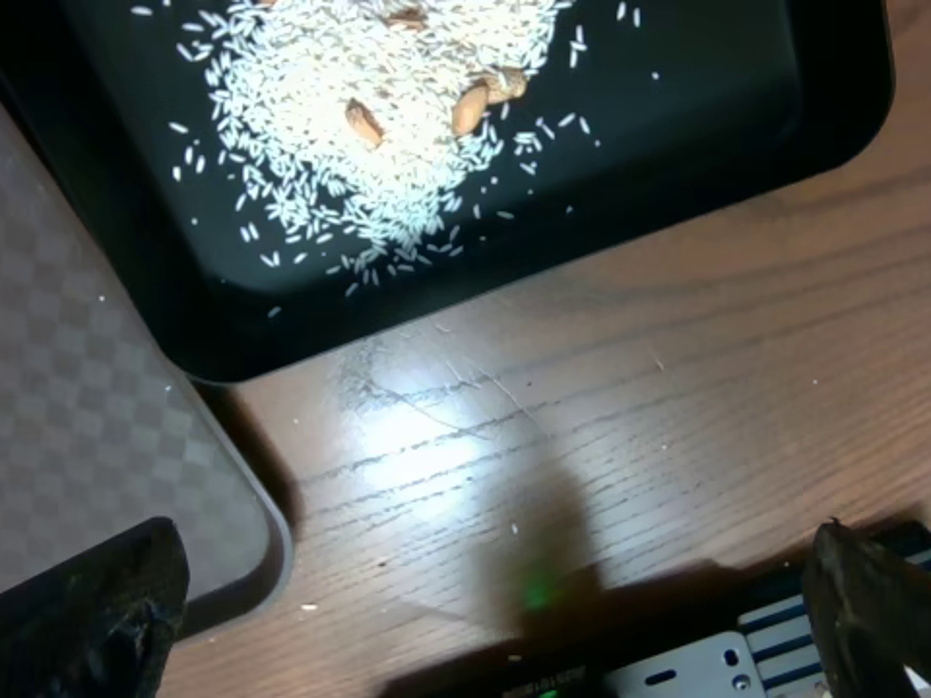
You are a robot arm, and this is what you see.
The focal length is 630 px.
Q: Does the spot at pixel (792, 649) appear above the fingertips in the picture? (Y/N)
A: N.
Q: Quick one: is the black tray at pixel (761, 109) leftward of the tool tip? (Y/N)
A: N.
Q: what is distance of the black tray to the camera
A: 247 millimetres.
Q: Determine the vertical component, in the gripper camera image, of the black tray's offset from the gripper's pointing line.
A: 54 millimetres up.
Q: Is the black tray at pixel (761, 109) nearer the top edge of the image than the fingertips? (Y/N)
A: Y.
